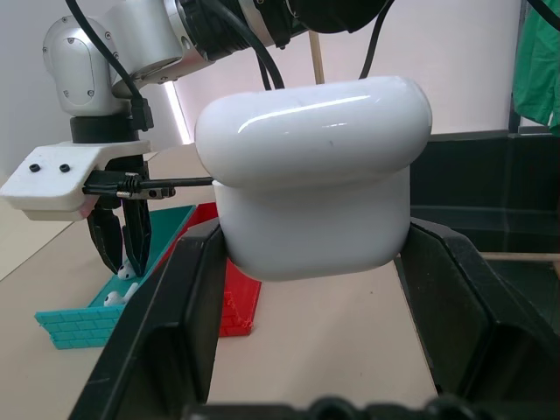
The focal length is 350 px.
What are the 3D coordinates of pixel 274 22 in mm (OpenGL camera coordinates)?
(-4, 129, -234)

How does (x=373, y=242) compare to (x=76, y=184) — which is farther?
(x=76, y=184)

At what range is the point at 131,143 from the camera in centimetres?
25.0

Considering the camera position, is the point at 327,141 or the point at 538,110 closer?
the point at 327,141

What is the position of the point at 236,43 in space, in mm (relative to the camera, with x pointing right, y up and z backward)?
(-31, 121, -245)

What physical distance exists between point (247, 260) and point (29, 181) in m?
0.178

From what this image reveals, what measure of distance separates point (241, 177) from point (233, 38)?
20.8 centimetres

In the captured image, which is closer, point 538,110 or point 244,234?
point 244,234

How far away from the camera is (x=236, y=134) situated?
0.067 meters

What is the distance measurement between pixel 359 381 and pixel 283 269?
0.117 metres

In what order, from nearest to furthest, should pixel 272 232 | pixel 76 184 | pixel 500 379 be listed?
pixel 500 379 < pixel 272 232 < pixel 76 184

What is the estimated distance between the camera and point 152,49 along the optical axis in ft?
0.762

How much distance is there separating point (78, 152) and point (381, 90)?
0.211 m

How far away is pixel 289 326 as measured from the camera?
0.218 meters

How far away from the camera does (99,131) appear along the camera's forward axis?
0.798 feet

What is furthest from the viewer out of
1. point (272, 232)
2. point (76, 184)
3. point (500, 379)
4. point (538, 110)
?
point (538, 110)

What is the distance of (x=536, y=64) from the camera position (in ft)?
2.396

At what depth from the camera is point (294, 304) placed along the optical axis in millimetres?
236

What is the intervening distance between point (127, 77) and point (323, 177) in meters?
0.214

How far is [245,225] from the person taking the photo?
0.086 meters

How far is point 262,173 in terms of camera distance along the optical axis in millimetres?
70

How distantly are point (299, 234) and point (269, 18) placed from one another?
0.657ft

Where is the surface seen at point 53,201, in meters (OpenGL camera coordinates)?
(-0.129, 0.005, -0.193)
